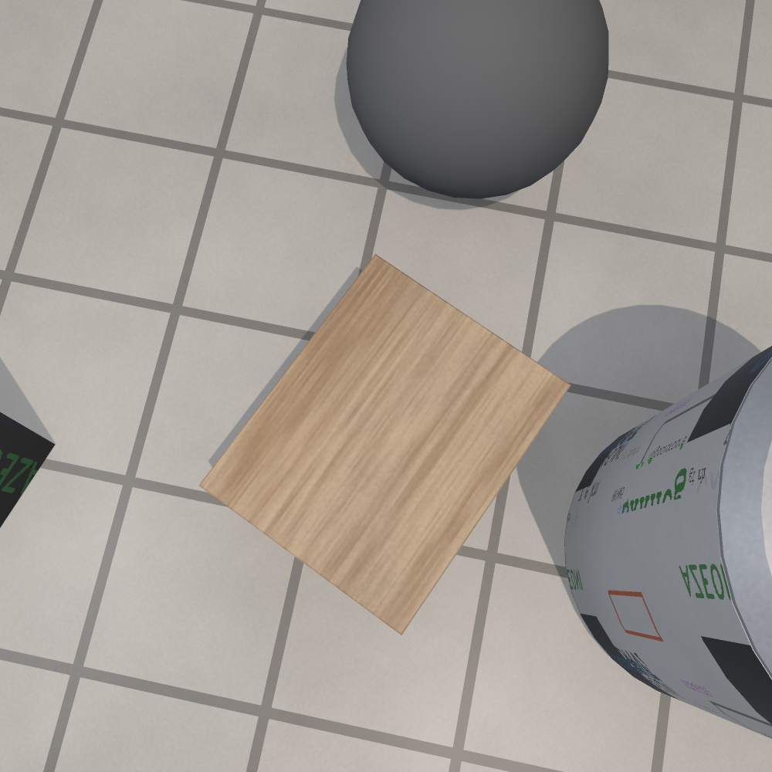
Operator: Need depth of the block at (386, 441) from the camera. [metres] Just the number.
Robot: 0.183
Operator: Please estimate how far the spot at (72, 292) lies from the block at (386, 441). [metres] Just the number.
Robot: 0.110
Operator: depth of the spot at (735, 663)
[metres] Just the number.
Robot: 0.121
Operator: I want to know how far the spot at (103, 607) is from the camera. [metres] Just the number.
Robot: 0.214
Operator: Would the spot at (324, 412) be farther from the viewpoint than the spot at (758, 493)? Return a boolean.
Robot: True
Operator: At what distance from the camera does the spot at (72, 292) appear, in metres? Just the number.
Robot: 0.234
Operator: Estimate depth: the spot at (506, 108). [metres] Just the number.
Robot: 0.186
